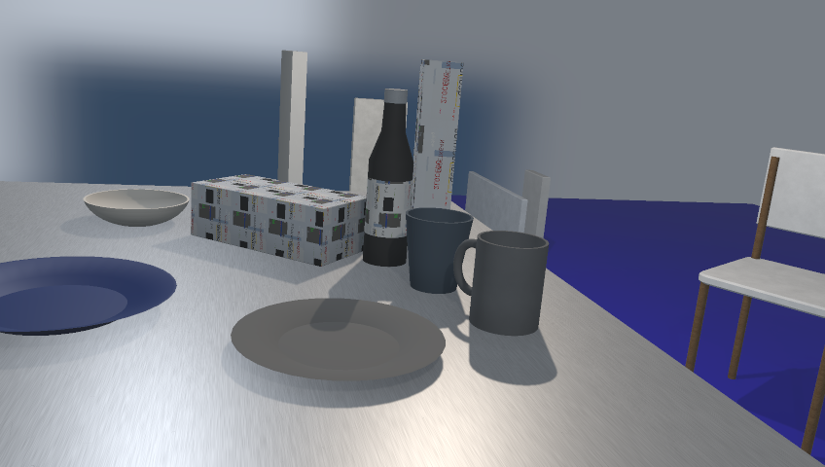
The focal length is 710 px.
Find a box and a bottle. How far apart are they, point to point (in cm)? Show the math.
Box: at (279, 218), depth: about 93.6 cm
Bottle: at (389, 187), depth: about 91.5 cm
Difference across the image: about 15.2 cm
Depth difference = 93.6 - 91.5 = 2.1 cm
Distance = sqrt(difference across the image^2 + depth difference^2) = sqrt(15.2^2 + 2.1^2) = 15.3 cm
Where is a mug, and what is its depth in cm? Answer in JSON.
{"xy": [504, 281], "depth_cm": 72.0}
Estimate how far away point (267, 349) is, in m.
0.63
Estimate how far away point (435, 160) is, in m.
1.06
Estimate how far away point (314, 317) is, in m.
0.72
